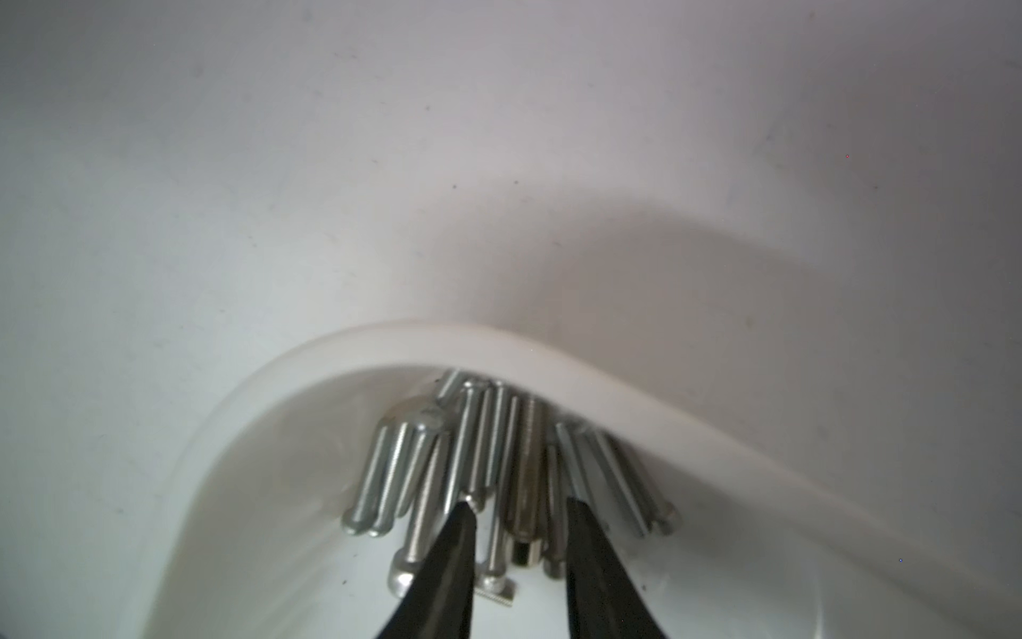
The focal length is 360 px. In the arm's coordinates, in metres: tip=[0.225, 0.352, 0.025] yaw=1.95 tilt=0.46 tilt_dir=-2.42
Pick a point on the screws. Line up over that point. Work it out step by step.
Screws: pixel (480, 442)
Going straight down, the gripper lands at: (516, 506)
Offset right in the image ≈ -0.012 m
Offset up in the image ≈ 0.017 m
Image right, in the arm's axes = (cos(yaw), sin(yaw)) = (cos(1.95), sin(1.95)) = (-0.370, 0.929)
Image up, in the arm's axes = (-sin(yaw), cos(yaw)) = (-0.929, -0.370)
Move = offset right × image right + offset up × image up = -0.012 × (-0.370, 0.929) + 0.017 × (-0.929, -0.370) = (-0.011, -0.017) m
Target = tip + move = (0.225, 0.352) + (-0.011, -0.017) = (0.214, 0.335) m
Distance to move = √((-0.011)² + (-0.017)²) = 0.02025 m
Lined up to begin with (within 0.02 m)? 0.02025 ≥ 0.02, so no
